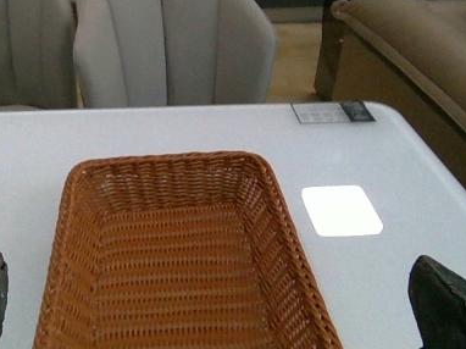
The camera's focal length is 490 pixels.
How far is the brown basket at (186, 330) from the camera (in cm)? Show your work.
True span ≈ 24.1 cm
Edge pixels: (41, 306), (318, 290)
Apparent span = √((318 - 41)² + (306 - 290)²) = 277 px
Depth = focal length × true span / apparent span = 490 × 24.1 / 277 = 42.6 cm
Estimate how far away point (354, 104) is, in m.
0.867
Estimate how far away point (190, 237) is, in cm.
56.6
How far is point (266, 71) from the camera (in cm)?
108.3
